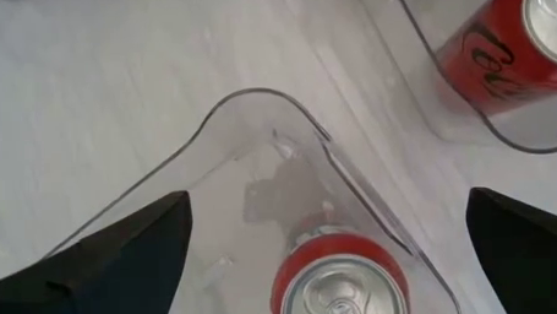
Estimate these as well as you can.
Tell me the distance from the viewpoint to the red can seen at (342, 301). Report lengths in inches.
6.7 inches
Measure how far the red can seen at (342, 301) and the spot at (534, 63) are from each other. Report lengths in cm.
14.3 centimetres
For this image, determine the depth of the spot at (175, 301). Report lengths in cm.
30.8 centimetres
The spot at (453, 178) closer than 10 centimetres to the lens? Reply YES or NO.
NO
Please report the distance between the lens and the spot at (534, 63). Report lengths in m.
0.181 metres
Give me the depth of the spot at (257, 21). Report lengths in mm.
314 millimetres
